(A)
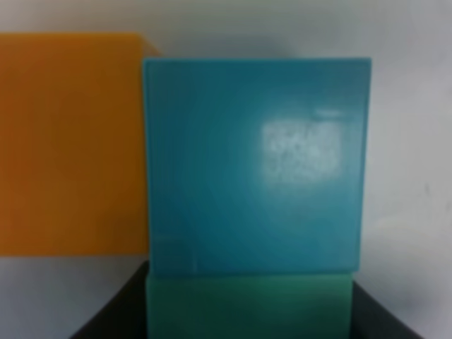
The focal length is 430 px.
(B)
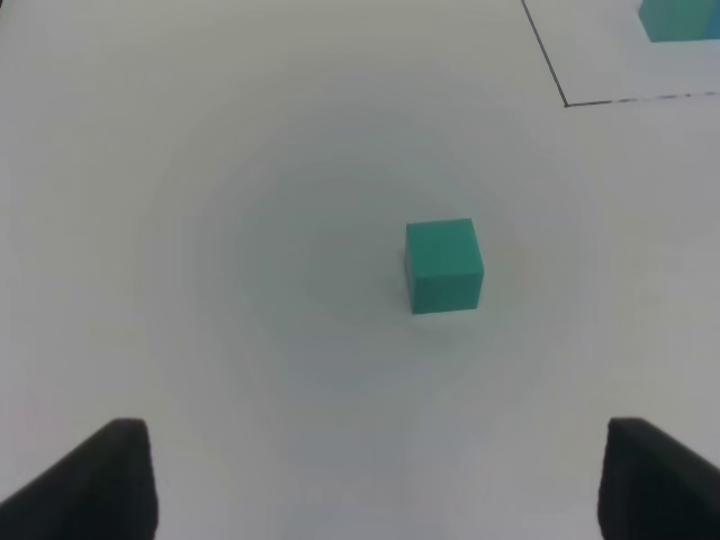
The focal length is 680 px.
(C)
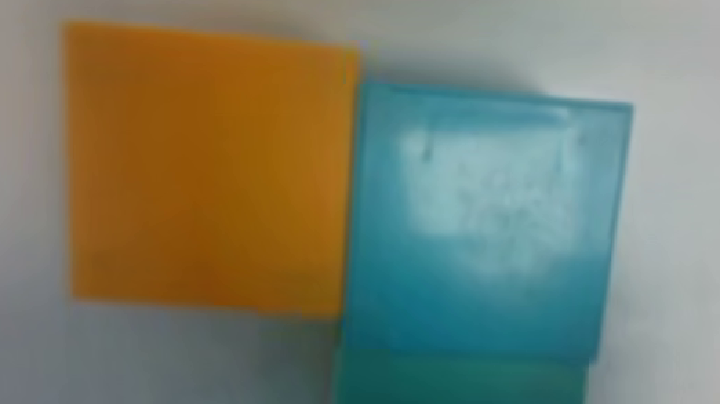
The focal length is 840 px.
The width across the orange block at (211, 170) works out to 3.9 cm.
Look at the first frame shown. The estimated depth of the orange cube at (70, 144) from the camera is 8.3 cm.
